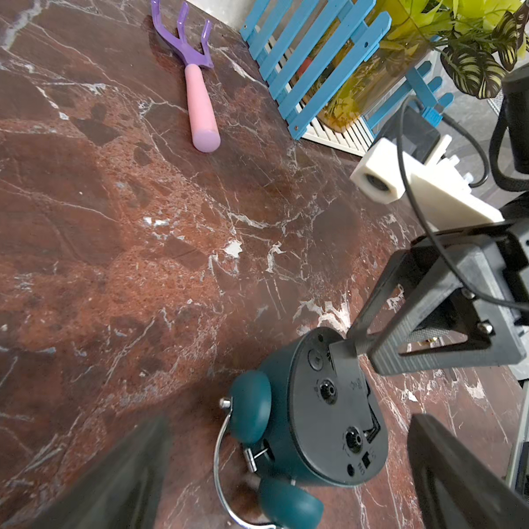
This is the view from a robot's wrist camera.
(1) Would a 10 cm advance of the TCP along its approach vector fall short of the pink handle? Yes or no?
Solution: Yes
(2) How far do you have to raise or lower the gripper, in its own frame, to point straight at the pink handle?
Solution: Up 7.6 cm
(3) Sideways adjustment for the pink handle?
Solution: Left 7.9 cm
